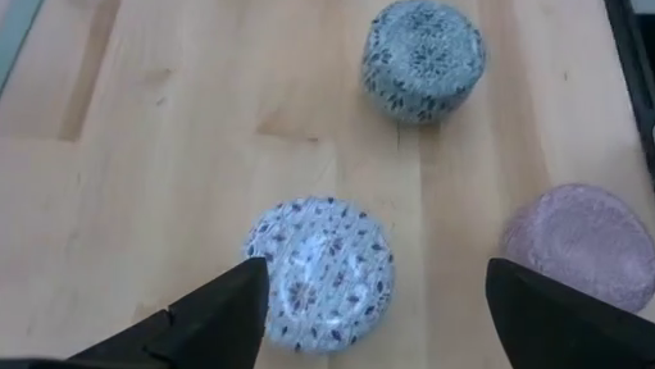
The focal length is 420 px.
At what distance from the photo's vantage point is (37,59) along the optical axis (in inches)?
9.10

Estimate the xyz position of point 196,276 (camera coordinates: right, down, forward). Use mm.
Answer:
(-61, 43, 196)

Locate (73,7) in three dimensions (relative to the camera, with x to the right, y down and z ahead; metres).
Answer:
(-0.146, -0.102, 0.246)

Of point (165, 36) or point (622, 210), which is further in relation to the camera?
point (165, 36)

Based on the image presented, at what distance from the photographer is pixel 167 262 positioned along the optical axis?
0.197 m

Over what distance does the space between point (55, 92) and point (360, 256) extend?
0.185 m

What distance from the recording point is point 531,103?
0.253 metres

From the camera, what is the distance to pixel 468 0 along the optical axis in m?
0.281

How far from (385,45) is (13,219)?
0.196 m

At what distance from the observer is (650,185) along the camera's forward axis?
0.239 m

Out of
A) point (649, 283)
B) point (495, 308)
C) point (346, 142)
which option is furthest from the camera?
point (346, 142)

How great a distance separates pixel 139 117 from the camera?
0.735 ft

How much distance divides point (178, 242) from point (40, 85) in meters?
0.117

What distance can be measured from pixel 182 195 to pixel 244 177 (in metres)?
0.032

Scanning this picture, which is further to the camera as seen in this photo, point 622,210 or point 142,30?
point 142,30

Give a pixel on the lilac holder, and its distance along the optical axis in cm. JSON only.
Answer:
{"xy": [321, 273], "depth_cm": 15.9}

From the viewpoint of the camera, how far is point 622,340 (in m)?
0.061

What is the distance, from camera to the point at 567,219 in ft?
0.586
